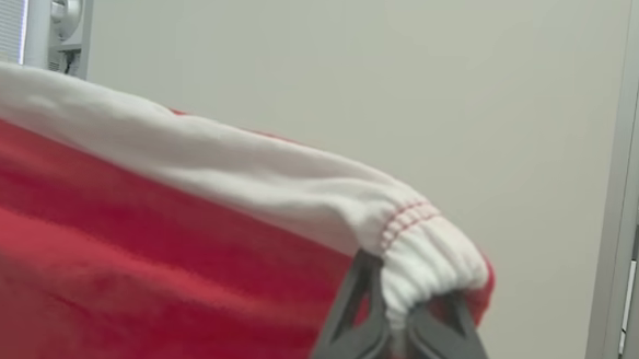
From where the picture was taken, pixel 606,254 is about 577 mm away.
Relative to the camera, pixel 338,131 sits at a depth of 760 mm.
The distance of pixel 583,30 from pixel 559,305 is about 317 mm.
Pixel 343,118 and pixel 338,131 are 21 mm apart.
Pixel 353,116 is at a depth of 740 mm.
